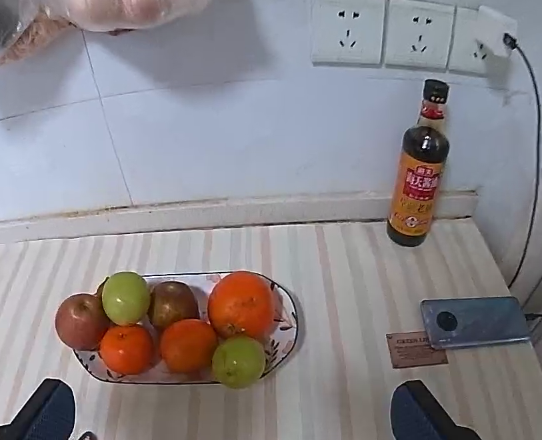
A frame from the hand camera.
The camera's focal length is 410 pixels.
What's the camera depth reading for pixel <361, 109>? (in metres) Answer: 0.525
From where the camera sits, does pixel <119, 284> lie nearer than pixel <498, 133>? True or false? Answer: true
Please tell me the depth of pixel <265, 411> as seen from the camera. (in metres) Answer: 0.418
